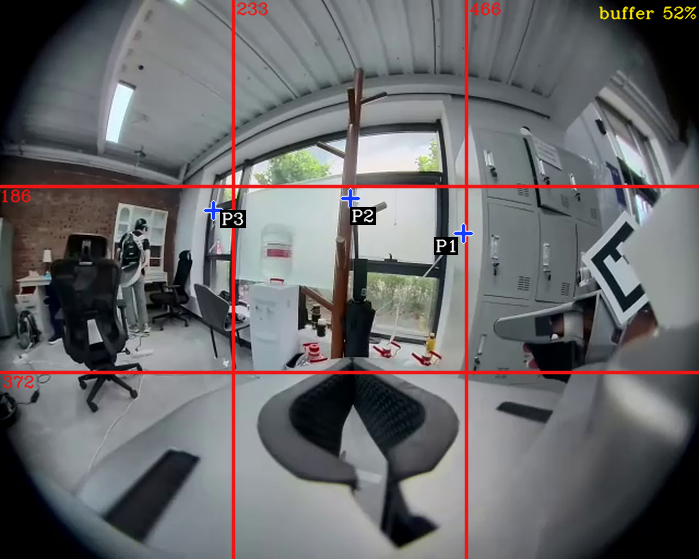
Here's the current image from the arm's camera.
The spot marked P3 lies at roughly 227cm from the camera.
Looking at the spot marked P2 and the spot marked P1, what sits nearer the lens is the spot marked P2.
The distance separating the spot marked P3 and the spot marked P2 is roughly 322cm.
